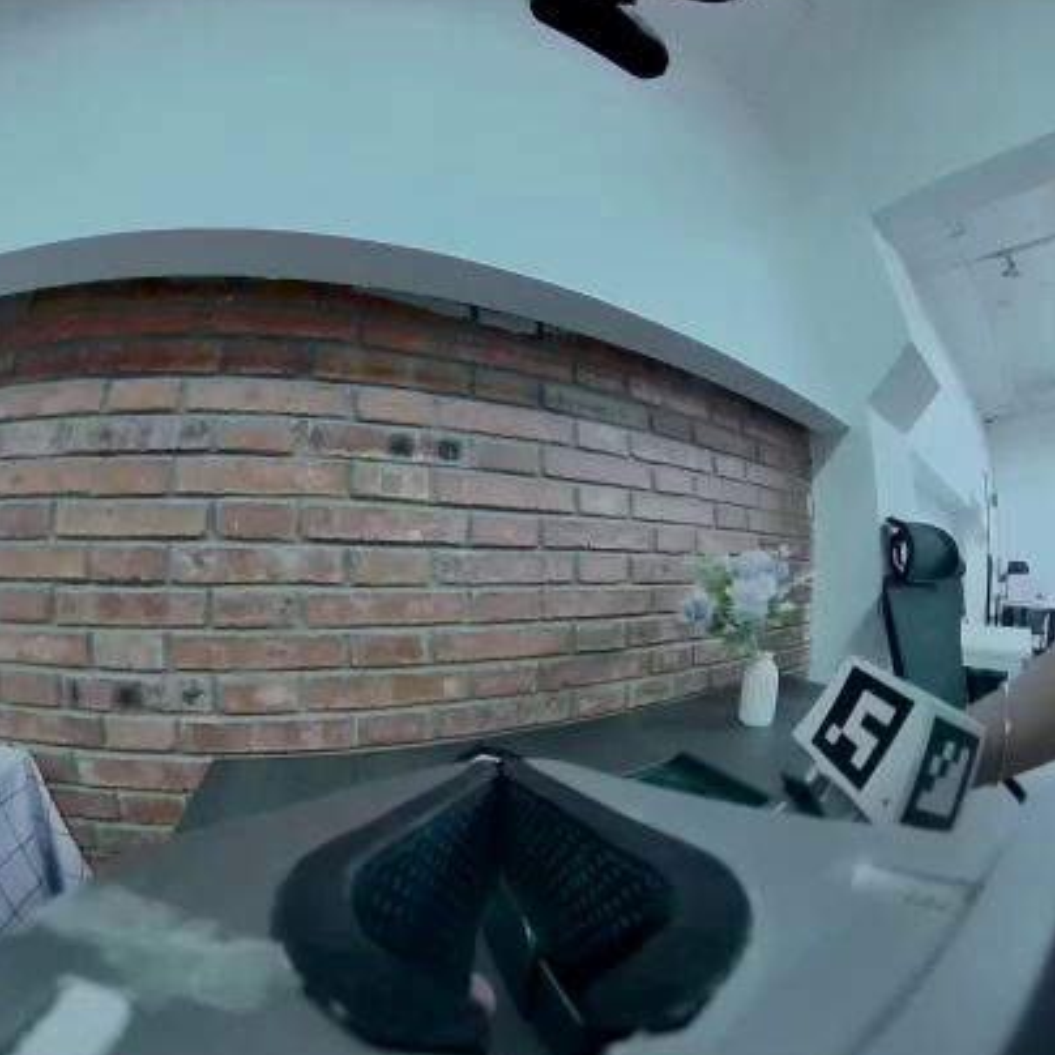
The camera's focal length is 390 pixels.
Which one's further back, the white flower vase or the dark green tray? white flower vase
